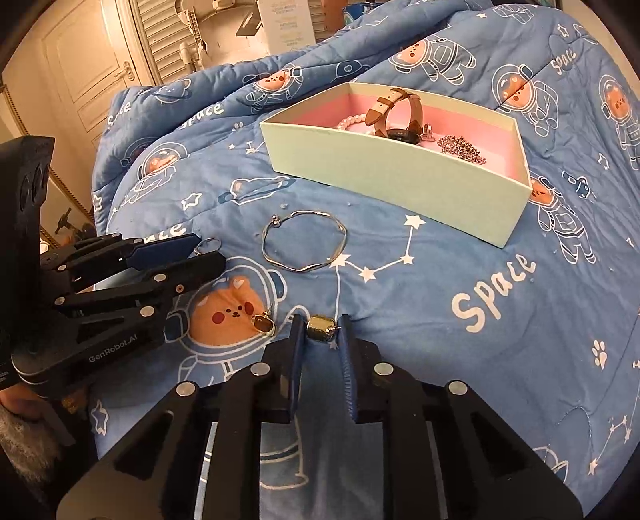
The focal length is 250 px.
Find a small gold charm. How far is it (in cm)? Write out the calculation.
Location: (321, 327)
Opposite edges: (319, 341), (325, 317)
Size in the image = sqrt((325 - 319)**2 + (341 - 317)**2) = 25 px
Real size ~ 1.2 cm
Distance = focal length * real size / size in the image = 250 * 1.2 / 25 = 12.0 cm
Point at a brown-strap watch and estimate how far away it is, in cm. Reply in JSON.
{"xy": [379, 113], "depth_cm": 17.8}
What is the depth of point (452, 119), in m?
0.202
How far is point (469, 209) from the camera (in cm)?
12.4
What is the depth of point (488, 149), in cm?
19.7
